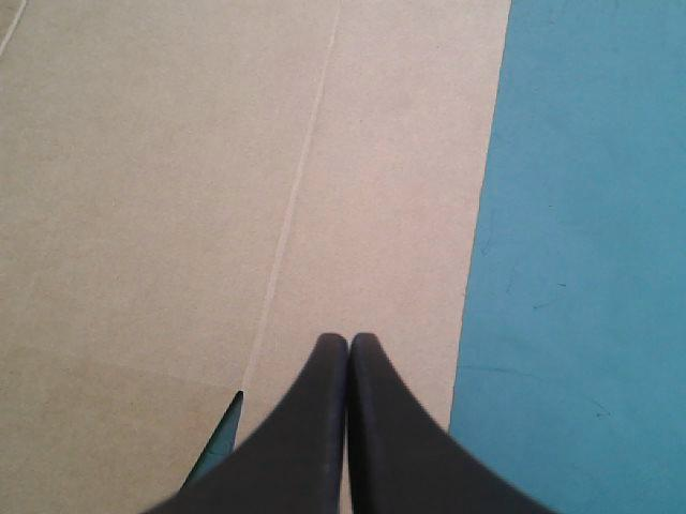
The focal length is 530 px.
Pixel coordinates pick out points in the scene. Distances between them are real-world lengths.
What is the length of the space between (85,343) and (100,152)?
104 mm

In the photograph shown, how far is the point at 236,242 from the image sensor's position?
0.930ft

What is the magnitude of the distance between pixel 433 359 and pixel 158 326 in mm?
141

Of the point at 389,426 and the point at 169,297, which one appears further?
the point at 169,297

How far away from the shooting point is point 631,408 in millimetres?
260

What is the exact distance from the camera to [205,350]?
0.879 feet

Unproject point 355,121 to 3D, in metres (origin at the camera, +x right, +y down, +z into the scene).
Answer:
(0.008, -0.063, 0.303)

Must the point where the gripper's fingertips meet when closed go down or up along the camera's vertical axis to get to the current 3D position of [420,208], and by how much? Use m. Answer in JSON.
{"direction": "up", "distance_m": 0.045}

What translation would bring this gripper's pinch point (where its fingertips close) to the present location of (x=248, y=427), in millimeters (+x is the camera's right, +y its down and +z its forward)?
(-47, 63, 136)

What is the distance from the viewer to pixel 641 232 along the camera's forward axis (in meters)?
0.284

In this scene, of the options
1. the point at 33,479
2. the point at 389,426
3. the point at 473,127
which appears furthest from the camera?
the point at 473,127

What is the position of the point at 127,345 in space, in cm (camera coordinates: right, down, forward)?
(-10.8, 5.7, 26.8)

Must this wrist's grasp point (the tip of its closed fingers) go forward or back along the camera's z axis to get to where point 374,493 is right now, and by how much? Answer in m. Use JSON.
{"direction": "back", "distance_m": 0.058}

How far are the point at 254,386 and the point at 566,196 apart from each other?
19.3cm

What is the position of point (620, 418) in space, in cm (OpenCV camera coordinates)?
(13.5, 9.0, 25.9)

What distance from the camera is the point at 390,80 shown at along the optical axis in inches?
12.20

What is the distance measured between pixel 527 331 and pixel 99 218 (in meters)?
0.232

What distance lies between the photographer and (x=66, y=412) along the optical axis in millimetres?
260

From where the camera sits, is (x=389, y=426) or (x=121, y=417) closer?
(x=389, y=426)

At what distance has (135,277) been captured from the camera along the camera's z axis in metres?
0.277

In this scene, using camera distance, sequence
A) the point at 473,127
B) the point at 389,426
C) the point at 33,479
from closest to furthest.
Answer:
the point at 389,426
the point at 33,479
the point at 473,127

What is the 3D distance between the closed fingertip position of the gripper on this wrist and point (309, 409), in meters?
0.037

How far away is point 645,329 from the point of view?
0.271 m

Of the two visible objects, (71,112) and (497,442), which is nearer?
(497,442)

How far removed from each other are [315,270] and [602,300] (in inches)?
5.87

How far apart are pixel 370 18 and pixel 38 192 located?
213 mm

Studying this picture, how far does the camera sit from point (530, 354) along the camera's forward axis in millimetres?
268
